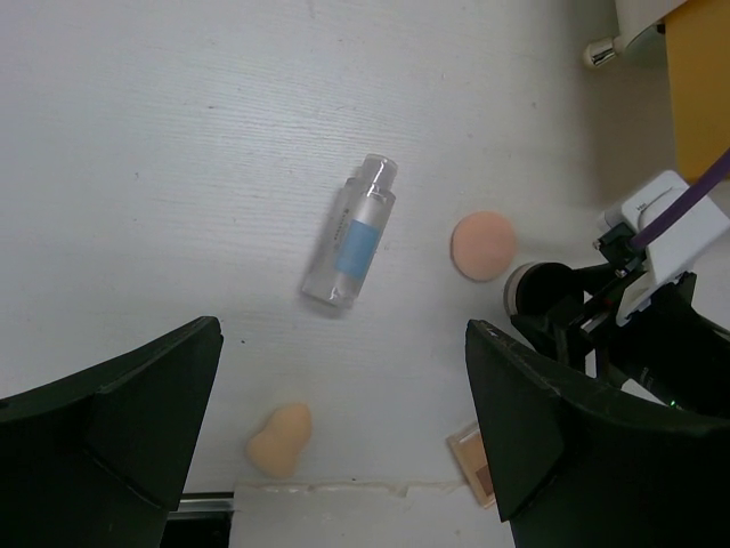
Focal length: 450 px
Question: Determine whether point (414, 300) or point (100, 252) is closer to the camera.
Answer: Looks like point (100, 252).

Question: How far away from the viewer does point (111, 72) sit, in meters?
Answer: Depth: 0.319 metres.

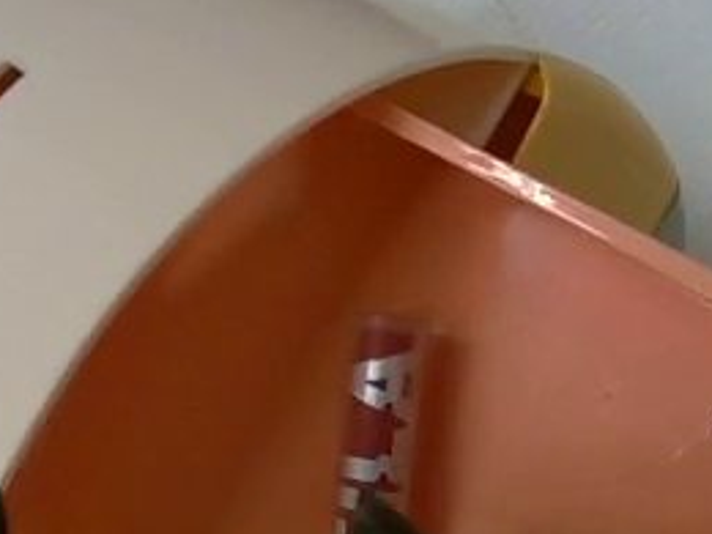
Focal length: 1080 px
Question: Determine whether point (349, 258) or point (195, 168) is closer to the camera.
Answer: Looks like point (195, 168).

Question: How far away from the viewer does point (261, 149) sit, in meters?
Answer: Depth: 0.163 metres.

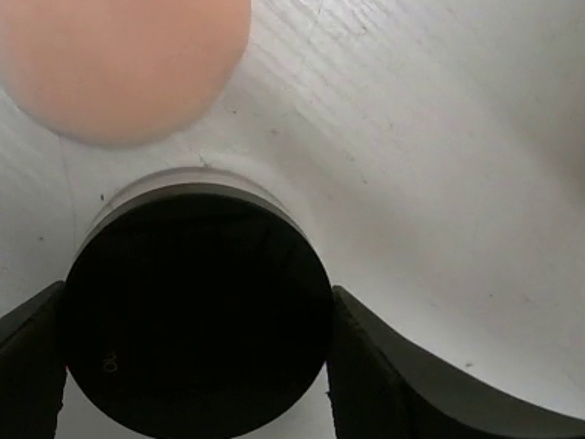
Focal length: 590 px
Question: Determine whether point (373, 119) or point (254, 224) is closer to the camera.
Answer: Looks like point (254, 224).

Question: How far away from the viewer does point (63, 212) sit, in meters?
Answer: Depth: 0.143 metres.

